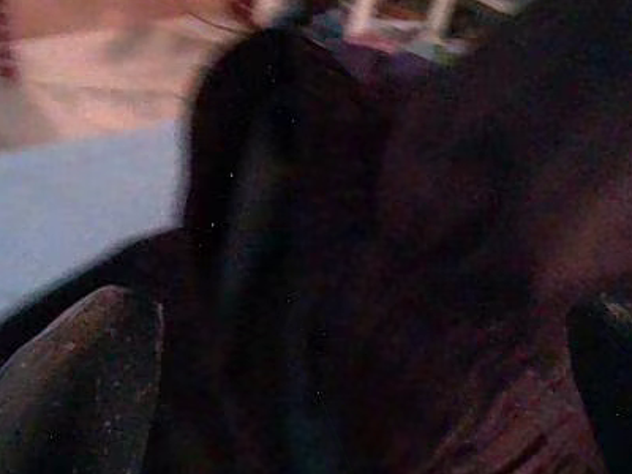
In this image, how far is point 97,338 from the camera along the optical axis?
75 millimetres

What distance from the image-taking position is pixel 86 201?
34.5cm

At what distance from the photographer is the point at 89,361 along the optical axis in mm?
72

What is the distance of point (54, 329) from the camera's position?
8.2cm

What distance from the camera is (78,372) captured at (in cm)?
7.0

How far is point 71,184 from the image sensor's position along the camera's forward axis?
0.353m

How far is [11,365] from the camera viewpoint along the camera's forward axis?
0.074m
